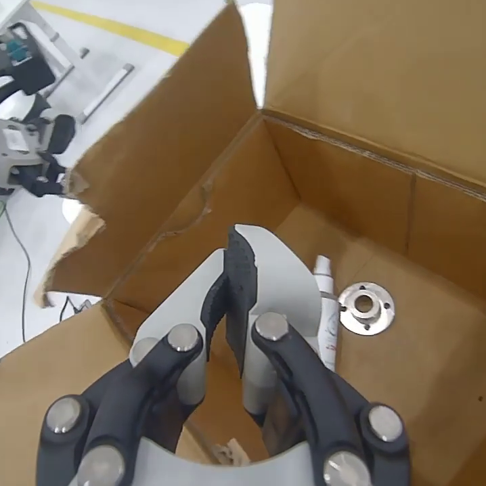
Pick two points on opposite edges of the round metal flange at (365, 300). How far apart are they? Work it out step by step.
Actual span ≈ 5.6 cm
Edges: (364, 281), (368, 335)
Span in the image = √((368 − 364)² + (335 − 281)²) = 54 px
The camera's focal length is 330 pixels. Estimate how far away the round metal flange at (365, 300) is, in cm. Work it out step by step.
Depth = focal length × actual span ÷ span in the image = 330 × 5.6 ÷ 54 = 34.2 cm
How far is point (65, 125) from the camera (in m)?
0.41
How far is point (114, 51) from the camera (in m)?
2.19
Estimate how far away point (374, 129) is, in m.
0.22
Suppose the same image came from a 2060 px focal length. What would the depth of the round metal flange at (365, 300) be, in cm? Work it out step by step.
Depth = focal length × actual span ÷ span in the image = 2060 × 5.6 ÷ 54 = 213.6 cm
